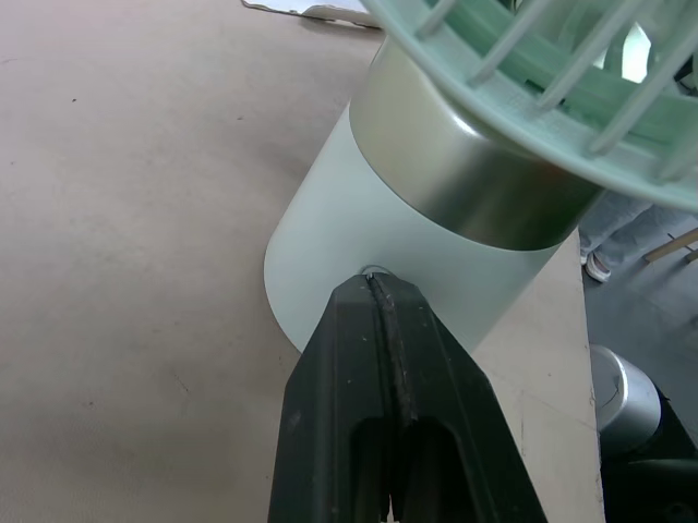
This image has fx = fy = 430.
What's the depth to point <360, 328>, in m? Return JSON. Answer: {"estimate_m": 0.073}
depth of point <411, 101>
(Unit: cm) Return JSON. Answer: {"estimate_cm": 8.6}
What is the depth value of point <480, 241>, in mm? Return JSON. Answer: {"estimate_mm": 96}
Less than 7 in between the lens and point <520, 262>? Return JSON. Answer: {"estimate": true}
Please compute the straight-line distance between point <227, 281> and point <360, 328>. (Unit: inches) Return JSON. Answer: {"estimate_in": 2.9}
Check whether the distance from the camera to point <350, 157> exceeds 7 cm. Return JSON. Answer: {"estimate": true}
